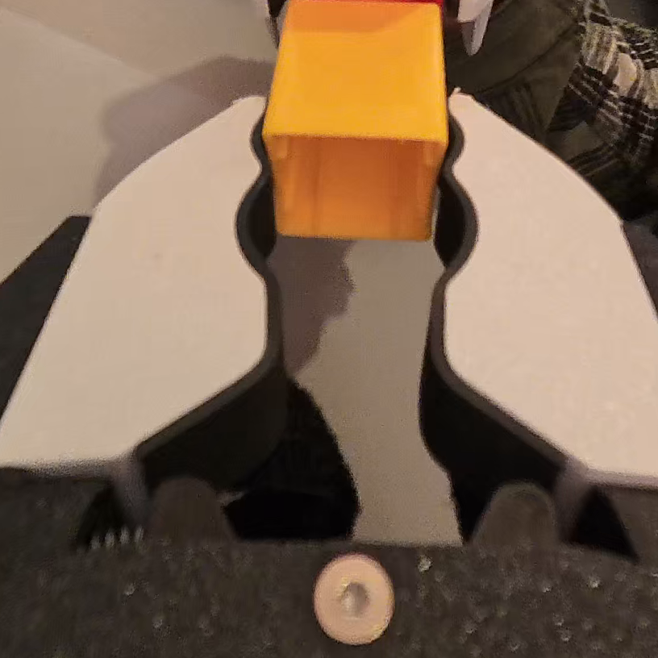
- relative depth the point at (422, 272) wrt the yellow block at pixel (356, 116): 0.20 m
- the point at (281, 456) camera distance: 0.24 m
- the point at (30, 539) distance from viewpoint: 0.06 m
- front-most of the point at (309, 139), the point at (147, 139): the point at (309, 139)
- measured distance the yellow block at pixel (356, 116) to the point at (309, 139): 0.01 m
